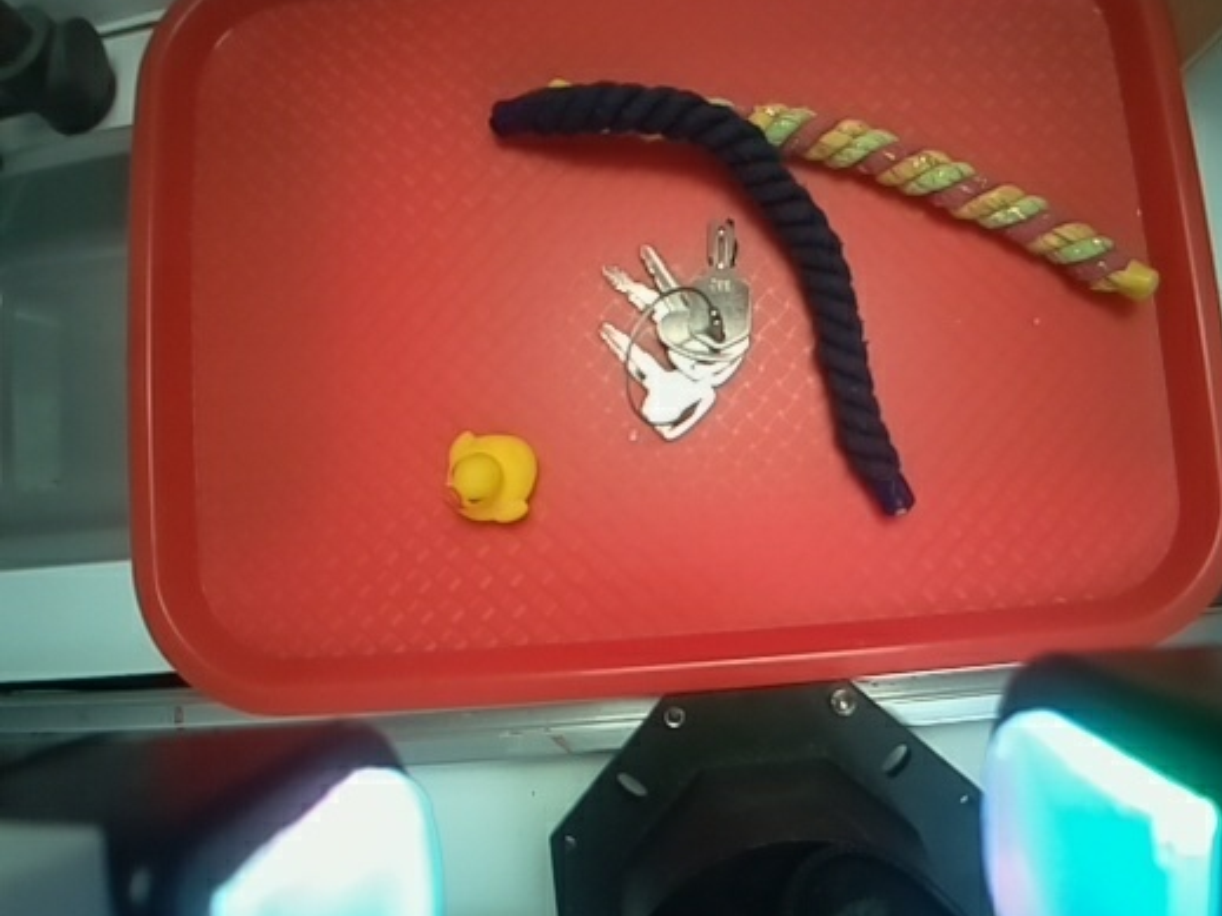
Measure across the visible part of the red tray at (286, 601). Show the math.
True size ~ 39.9 cm
Edge pixels: (131, 334), (1212, 264)
Size in pixels = sqrt((1212 - 131)**2 + (334 - 264)**2) = 1083 px
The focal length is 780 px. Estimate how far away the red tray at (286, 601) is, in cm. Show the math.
Depth = focal length * true size / size in pixels = 780 * 39.9 / 1083 = 28.7 cm
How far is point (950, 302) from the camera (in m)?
0.292
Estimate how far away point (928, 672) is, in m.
0.282
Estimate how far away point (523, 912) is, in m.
0.274
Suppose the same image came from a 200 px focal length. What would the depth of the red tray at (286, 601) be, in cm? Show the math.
Depth = focal length * true size / size in pixels = 200 * 39.9 / 1083 = 7.4 cm
